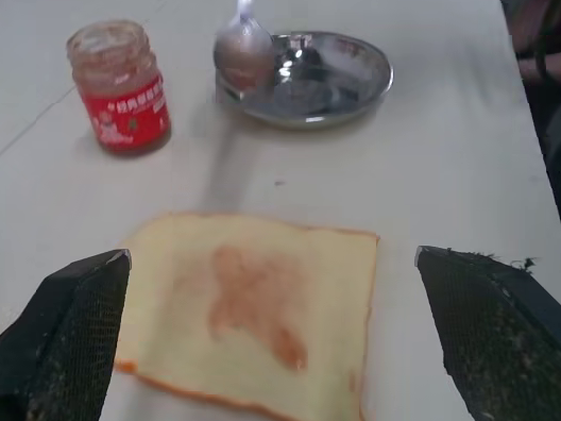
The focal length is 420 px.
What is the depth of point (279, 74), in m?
0.36
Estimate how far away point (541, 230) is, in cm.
24.5
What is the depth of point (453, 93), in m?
0.35
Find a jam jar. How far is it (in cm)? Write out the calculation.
Pixel: (116, 73)
Edge pixels: (98, 23), (143, 150)
Size in the image = √((143 − 98)² + (150 − 23)²) = 135 px
Real size ≈ 8.9 cm
Depth = focal length × real size / size in the image = 420 × 8.9 / 135 = 27.7 cm
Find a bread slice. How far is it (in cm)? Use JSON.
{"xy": [248, 307], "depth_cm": 21.8}
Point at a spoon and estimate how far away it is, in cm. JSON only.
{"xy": [241, 68], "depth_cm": 34.1}
